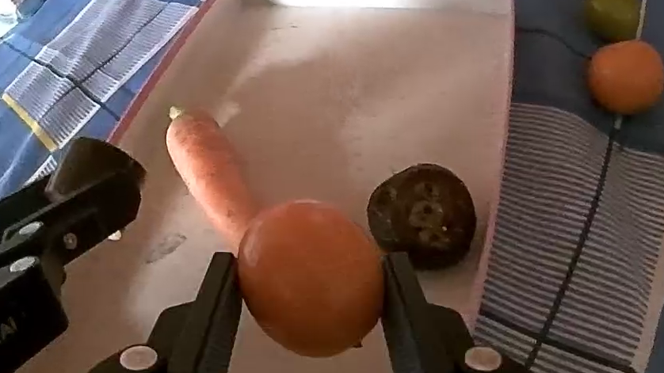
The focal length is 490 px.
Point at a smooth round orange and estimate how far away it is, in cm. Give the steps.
Pixel: (312, 285)
Edge pixels: (238, 278), (383, 278)
Span in pixels = 383 - 238 = 145 px
True span ~ 3.3 cm
Distance from the camera = focal length * true span / span in pixels = 490 * 3.3 / 145 = 11.2 cm
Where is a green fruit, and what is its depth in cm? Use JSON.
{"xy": [612, 13], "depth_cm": 22.3}
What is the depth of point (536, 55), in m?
0.24
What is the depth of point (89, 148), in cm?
16.9
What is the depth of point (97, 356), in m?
0.20
